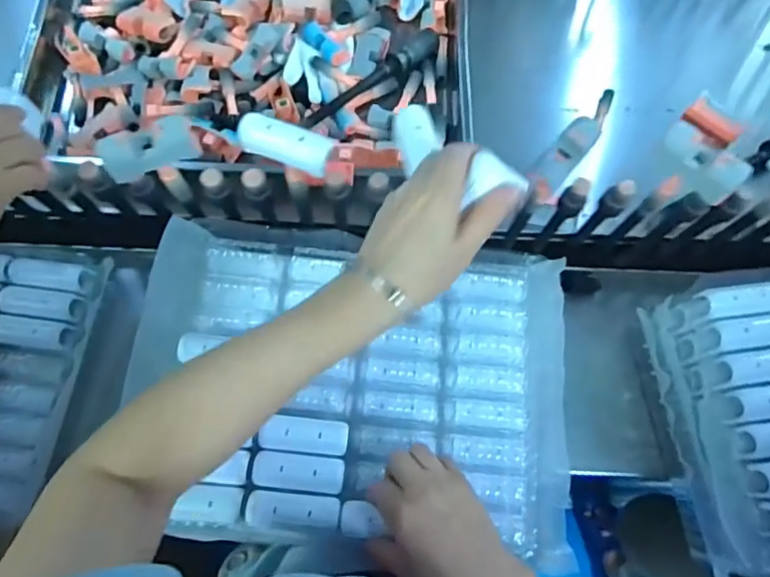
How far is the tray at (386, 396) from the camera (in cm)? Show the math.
Endpoints: (119, 401), (564, 401)
Real span ≈ 40.7 cm
Span in the image = 564 − 119 = 445 px
Focal length ≈ 560 px
Depth = focal length × real span / span in the image = 560 × 40.7 / 445 = 51.2 cm
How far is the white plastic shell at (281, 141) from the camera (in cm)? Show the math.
Endpoints: (237, 125), (327, 159)
Real span ≈ 7.7 cm
Span in the image = √((327 − 237)² + (159 − 125)²) = 96 px
Depth = focal length × real span / span in the image = 560 × 7.7 / 96 = 44.9 cm
